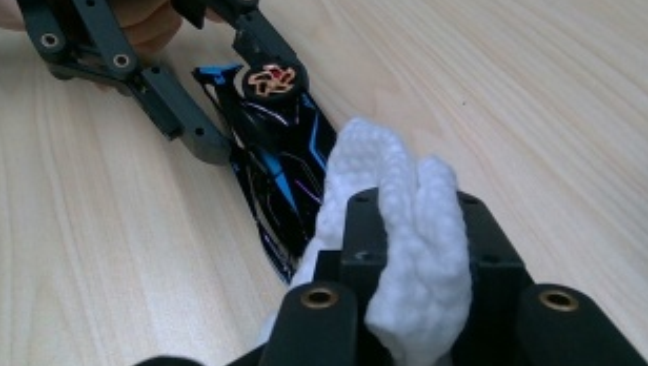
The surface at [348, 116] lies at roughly 24.0 centimetres from the camera.
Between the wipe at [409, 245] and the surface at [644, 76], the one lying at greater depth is the surface at [644, 76].
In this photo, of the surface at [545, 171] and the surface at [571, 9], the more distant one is the surface at [571, 9].
